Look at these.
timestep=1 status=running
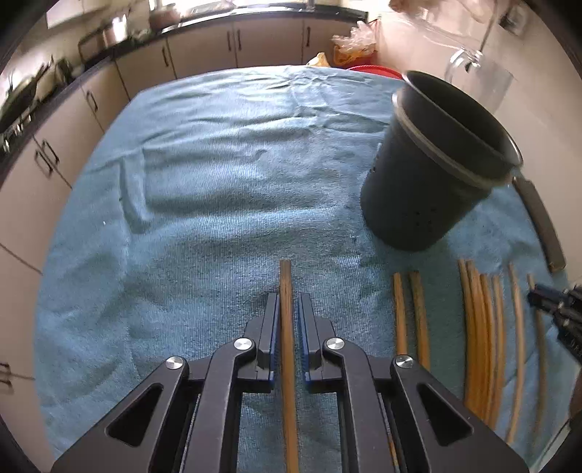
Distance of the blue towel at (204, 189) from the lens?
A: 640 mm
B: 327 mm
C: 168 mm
C
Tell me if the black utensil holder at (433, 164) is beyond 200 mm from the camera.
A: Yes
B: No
B
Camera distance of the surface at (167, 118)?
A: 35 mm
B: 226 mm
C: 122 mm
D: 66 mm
B
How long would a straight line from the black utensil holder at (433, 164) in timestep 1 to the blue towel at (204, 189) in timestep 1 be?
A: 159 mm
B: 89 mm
A
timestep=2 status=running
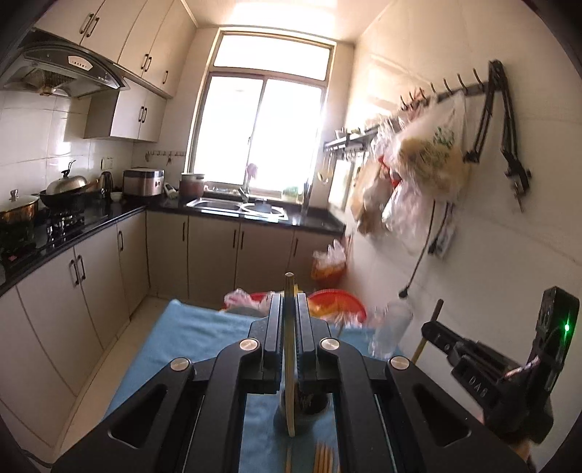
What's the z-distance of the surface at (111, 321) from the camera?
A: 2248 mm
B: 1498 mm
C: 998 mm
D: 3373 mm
C
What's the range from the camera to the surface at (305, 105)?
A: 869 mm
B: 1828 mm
B
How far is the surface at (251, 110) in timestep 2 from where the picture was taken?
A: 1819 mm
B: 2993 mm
A
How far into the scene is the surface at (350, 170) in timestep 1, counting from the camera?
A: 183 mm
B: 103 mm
A
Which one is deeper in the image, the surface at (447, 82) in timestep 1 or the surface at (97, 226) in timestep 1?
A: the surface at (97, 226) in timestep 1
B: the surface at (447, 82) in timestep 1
A
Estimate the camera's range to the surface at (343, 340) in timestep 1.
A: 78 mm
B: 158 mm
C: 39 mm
A
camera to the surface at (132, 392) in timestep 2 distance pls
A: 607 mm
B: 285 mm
B
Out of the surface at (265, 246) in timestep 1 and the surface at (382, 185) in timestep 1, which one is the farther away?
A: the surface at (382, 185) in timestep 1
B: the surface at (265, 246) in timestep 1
B
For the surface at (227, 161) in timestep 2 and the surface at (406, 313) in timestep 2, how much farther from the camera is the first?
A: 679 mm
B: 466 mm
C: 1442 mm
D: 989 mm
C
